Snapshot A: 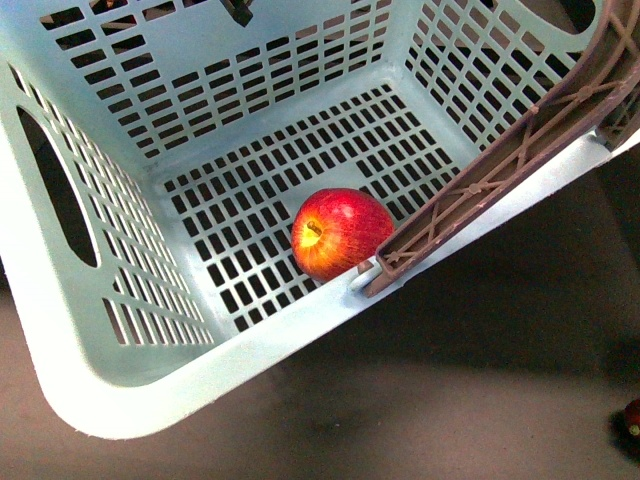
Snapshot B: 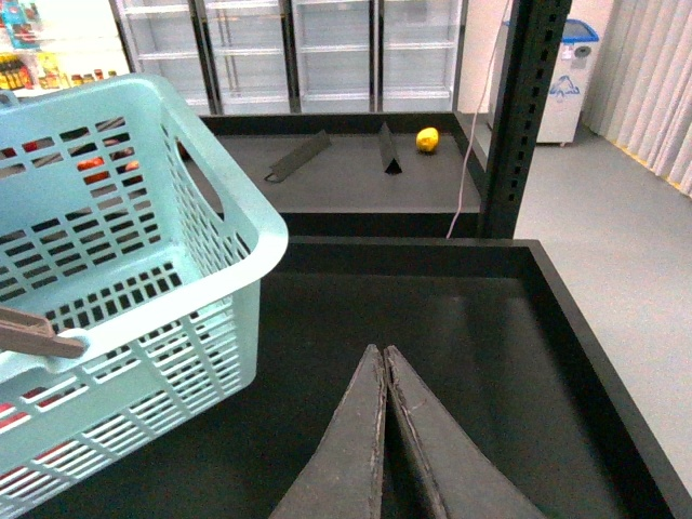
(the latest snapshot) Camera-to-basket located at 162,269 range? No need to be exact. 47 cm
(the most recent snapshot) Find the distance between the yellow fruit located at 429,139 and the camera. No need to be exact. 130 cm
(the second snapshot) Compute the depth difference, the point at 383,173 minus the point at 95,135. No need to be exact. 80 cm
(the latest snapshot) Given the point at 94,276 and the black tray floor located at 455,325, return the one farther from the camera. The black tray floor located at 455,325
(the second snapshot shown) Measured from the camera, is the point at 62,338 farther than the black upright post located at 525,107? No
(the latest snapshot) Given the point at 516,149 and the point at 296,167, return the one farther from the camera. The point at 296,167
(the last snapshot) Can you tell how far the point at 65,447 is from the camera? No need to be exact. 27 cm
